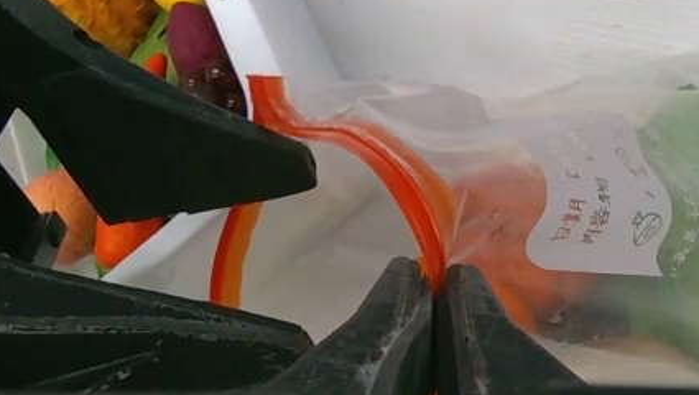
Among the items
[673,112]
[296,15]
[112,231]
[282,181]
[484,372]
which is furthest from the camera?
[112,231]

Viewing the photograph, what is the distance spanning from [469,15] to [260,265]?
204 millimetres

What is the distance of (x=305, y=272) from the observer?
47.7 cm

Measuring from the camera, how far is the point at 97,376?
0.560 feet

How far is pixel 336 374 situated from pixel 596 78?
339mm

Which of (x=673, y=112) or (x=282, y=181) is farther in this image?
(x=673, y=112)

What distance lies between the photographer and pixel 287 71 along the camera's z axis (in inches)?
13.08

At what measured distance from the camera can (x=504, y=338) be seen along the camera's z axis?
0.10 m

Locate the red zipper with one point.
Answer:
(405, 181)

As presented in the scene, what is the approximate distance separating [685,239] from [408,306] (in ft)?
0.81

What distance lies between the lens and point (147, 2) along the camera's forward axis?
1.816ft

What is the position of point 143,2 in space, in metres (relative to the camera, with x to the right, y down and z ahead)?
(-0.151, -0.146, 0.552)

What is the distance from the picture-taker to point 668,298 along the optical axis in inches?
12.62

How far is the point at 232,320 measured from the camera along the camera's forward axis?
17.8cm

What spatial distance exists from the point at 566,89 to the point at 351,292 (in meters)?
0.18

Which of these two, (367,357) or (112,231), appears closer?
(367,357)

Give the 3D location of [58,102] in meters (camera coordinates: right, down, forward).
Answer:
(-0.086, -0.028, 0.225)

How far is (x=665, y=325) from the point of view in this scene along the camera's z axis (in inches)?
12.63
